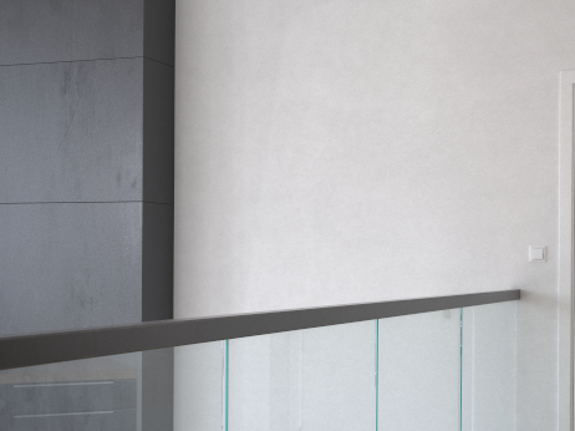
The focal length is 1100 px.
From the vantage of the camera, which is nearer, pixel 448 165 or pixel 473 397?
pixel 473 397

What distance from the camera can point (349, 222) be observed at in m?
5.57

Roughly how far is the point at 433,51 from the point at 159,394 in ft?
11.8

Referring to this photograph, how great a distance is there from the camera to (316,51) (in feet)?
18.7

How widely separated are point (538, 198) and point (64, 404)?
367 cm

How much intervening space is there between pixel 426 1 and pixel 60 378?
13.0 ft

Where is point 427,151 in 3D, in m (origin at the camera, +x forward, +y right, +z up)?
(5.42, 0.69, 0.32)

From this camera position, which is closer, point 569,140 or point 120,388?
point 120,388

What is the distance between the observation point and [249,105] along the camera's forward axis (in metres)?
5.83

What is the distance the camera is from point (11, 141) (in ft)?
19.8

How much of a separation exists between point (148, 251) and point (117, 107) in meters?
0.75

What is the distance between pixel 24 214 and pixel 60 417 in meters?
4.23

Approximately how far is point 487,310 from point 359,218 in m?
1.08

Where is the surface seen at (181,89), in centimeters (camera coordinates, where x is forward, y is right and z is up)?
(600, -56, 67)

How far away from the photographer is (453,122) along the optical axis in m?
5.37

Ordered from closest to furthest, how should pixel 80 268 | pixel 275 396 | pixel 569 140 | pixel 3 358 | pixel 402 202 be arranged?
pixel 3 358
pixel 275 396
pixel 569 140
pixel 402 202
pixel 80 268

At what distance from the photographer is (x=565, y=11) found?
5.18 meters

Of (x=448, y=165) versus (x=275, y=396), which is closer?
(x=275, y=396)

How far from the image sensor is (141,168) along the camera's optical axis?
570 cm

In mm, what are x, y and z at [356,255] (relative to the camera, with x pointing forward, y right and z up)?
(5547, 349, -204)

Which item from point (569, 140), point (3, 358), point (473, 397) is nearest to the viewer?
point (3, 358)

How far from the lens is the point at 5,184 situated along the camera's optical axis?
604 centimetres

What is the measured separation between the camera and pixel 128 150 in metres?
5.74
